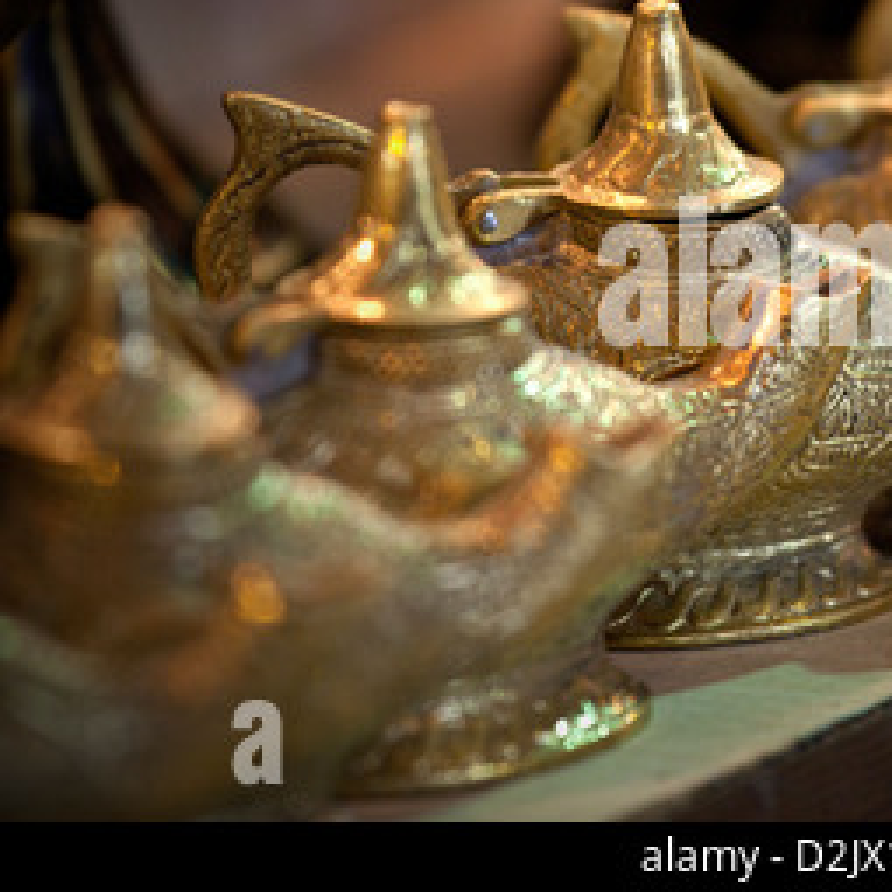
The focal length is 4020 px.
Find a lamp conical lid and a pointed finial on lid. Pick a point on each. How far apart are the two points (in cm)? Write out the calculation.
Lamp conical lid: at (407, 243), depth ~ 53.2 cm
Pointed finial on lid: at (666, 138), depth ~ 57.9 cm
Offset in the image plane ~ 3.7 cm
Depth offset = 57.9 - 53.2 = 4.7 cm
Distance = sqrt(offset in the image plane**2 + depth offset**2) = sqrt(3.7**2 + 4.7**2) = 6.0 cm
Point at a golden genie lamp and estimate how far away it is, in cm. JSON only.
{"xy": [869, 379], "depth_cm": 58.9}
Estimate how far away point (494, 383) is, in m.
0.54
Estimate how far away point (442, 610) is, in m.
0.52
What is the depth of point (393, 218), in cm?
53.2
